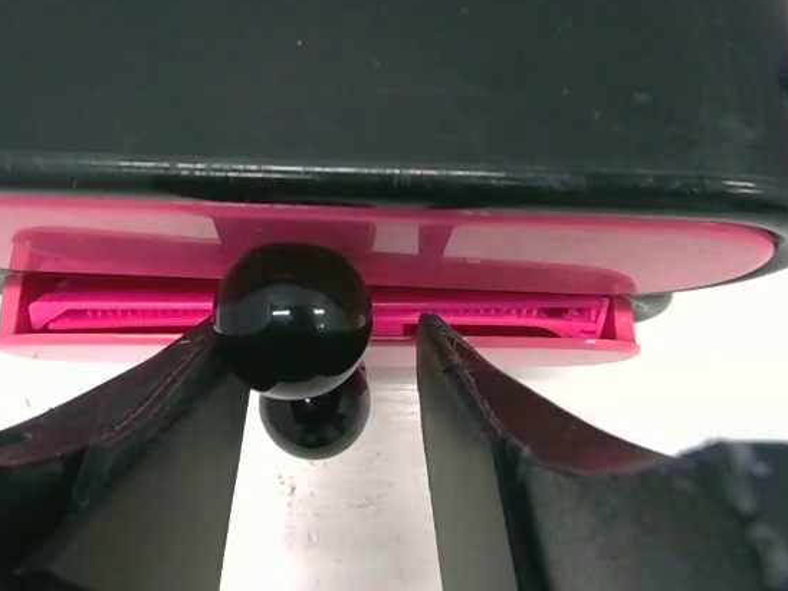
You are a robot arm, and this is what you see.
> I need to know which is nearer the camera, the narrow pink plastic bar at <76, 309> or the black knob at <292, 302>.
the black knob
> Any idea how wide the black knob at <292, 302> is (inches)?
1.1 inches
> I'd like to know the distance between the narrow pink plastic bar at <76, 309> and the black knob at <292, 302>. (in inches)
3.2 inches
